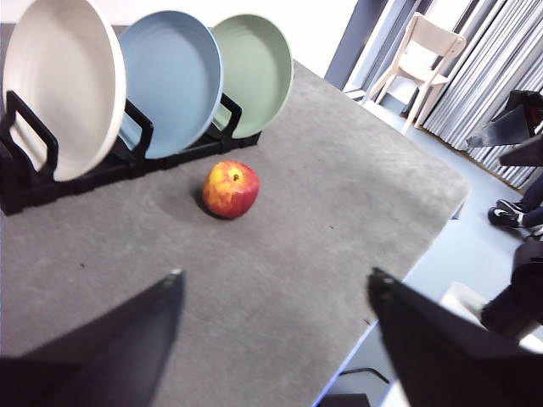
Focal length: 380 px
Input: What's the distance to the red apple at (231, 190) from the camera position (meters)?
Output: around 0.479 m
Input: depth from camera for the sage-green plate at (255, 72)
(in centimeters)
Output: around 63.8 cm
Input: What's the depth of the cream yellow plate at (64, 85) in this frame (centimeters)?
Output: around 45.9 cm
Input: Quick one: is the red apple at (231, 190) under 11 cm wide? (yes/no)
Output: yes
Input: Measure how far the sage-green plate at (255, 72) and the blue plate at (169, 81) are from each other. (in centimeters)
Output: around 16.2 cm
